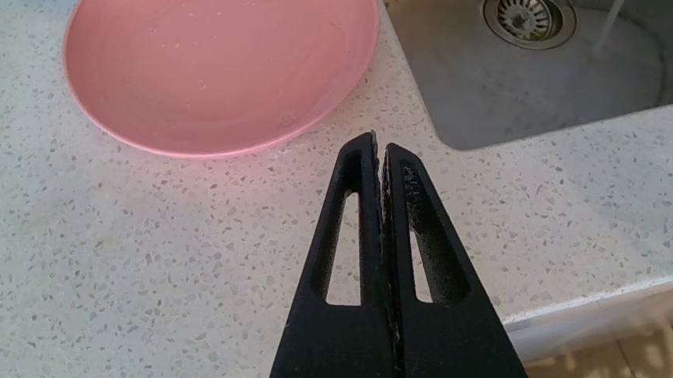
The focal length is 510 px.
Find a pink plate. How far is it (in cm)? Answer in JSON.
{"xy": [224, 27], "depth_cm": 37.1}
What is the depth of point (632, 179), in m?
0.29
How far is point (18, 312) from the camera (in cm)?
27.4
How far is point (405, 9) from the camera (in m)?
0.65
